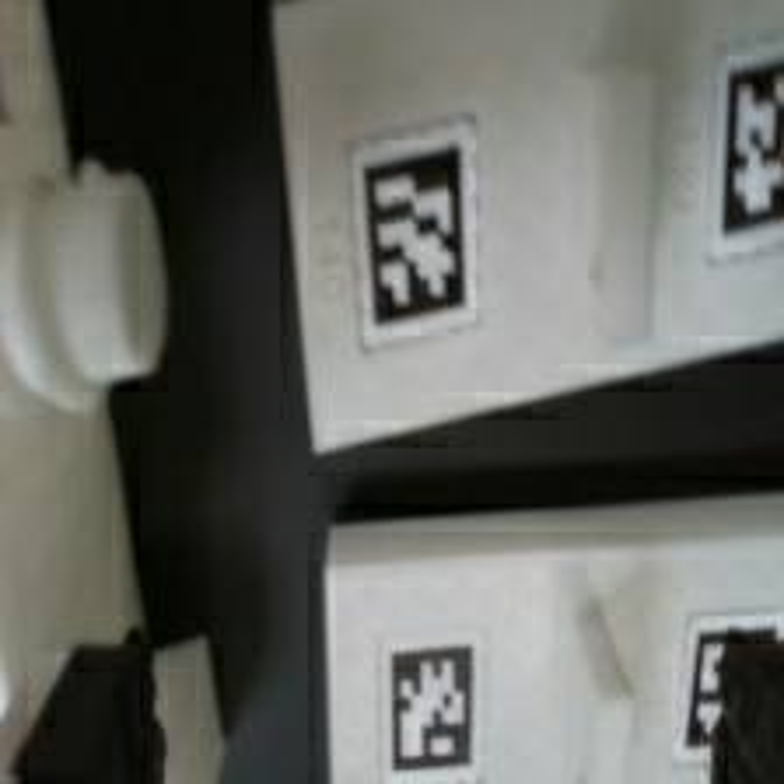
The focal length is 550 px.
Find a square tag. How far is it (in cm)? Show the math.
Position in the image: (414, 194)
Edges: (359, 237), (474, 231)
Span in pixels = √((474 - 359)² + (237 - 231)²) = 115 px
Physical span ≈ 2.4 cm
Distance from the camera = focal length × physical span / span in pixels = 550 × 2.4 / 115 = 11.5 cm
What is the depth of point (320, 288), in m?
0.116
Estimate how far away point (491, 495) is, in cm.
13.9
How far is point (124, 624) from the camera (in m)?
0.131
